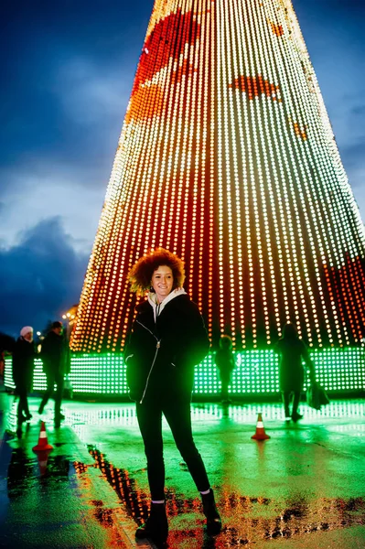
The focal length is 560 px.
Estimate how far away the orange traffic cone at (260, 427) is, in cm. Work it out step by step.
Endpoints: (258, 412), (267, 440)
Physical span ≈ 40.0 cm
Apparent span = √((267 − 258)² + (440 − 412)²) = 29 px
Depth = focal length × physical span ÷ apparent span = 560 × 40.0 ÷ 29 = 772.4 cm
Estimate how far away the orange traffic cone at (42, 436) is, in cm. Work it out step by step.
Endpoints: (43, 421), (33, 451)
Physical span ≈ 40.8 cm
Apparent span = √((43 − 33)² + (451 − 421)²) = 32 px
Depth = focal length × physical span ÷ apparent span = 560 × 40.8 ÷ 32 = 714.0 cm
